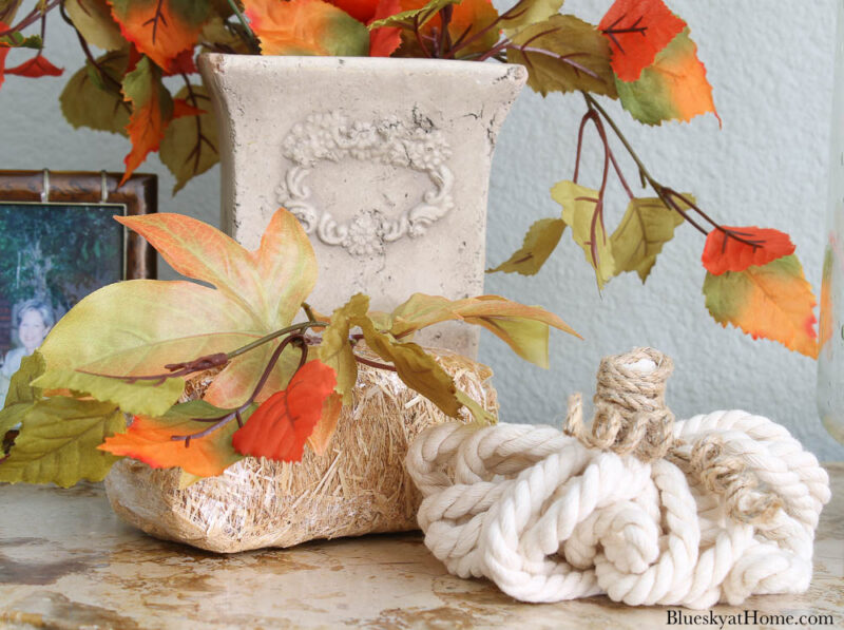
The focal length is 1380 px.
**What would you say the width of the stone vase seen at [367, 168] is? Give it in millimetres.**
145 millimetres

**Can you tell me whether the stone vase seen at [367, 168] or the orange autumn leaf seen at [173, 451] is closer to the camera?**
the orange autumn leaf

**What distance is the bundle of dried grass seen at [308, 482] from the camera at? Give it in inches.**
21.1 inches

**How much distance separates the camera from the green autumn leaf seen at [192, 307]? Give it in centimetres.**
50.9 centimetres

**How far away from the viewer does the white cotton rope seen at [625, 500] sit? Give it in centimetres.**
48.4 centimetres

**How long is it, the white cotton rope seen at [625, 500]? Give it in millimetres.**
143 millimetres

